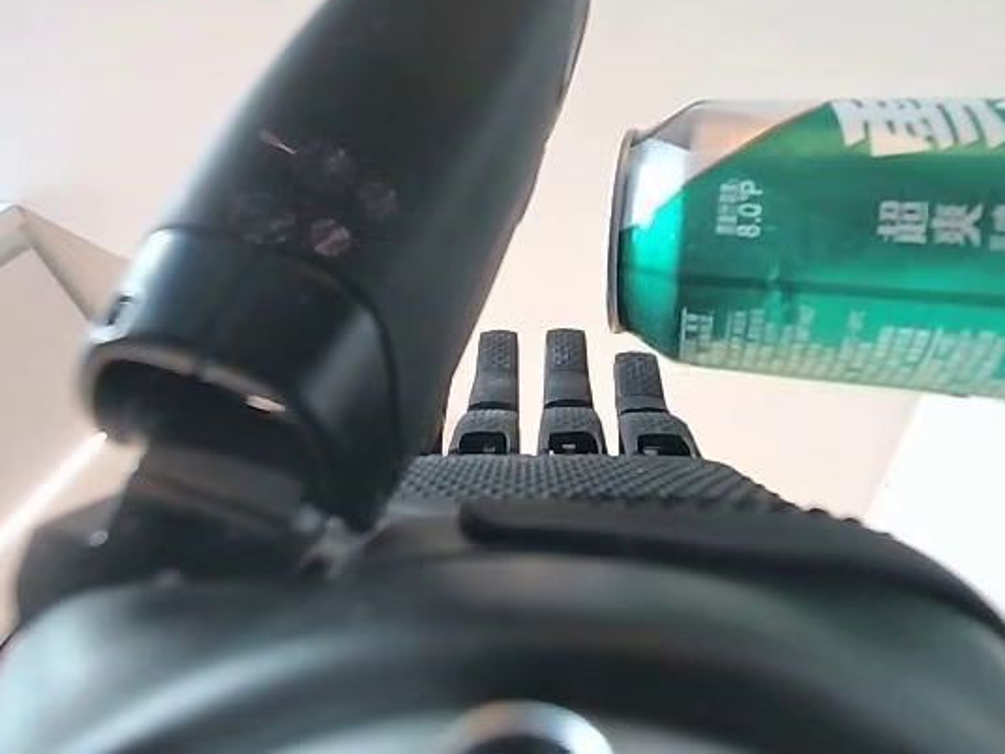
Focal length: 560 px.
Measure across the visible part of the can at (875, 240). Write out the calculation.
Actual size ≈ 5.7 cm
Opposite edges: (872, 384), (879, 99)
Size in the image = sqrt((879 - 872)^2 + (384 - 99)^2) = 285 px
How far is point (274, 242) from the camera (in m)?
0.052
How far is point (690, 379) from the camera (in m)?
0.404
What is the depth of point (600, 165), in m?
0.327
